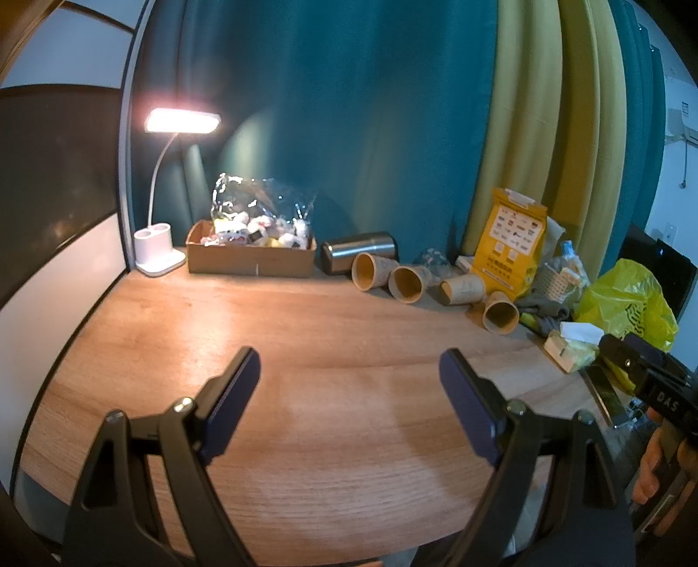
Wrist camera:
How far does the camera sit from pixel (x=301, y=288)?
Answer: About 49.8 cm
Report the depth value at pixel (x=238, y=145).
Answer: About 45.1 cm
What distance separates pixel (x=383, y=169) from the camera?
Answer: About 56.2 cm
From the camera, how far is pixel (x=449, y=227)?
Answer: About 67.8 cm
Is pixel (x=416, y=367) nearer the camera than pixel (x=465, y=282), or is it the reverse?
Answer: Pixel (x=416, y=367)
